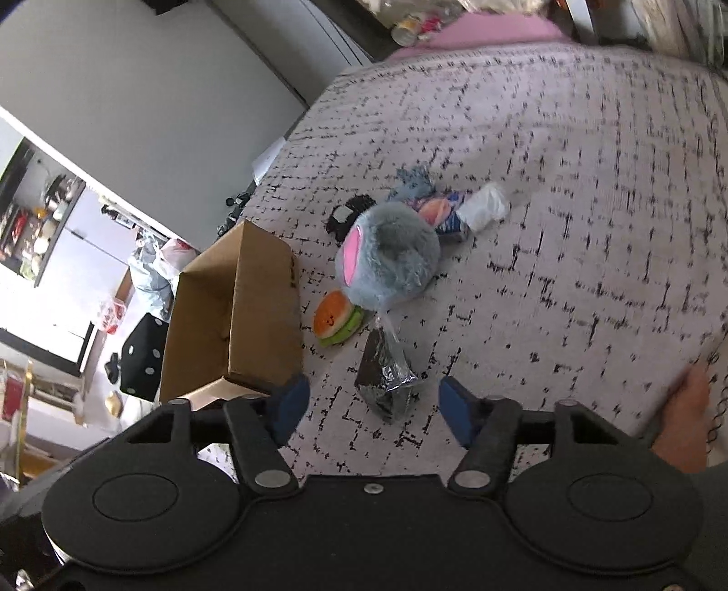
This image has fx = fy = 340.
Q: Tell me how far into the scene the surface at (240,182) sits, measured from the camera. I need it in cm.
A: about 142.6 cm
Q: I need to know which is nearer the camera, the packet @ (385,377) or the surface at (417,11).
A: the packet @ (385,377)
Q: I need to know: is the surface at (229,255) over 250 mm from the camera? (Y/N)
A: Y
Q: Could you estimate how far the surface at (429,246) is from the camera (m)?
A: about 0.278 m
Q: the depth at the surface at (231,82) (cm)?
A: about 120.6 cm
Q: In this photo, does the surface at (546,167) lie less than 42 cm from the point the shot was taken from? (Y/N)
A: Y
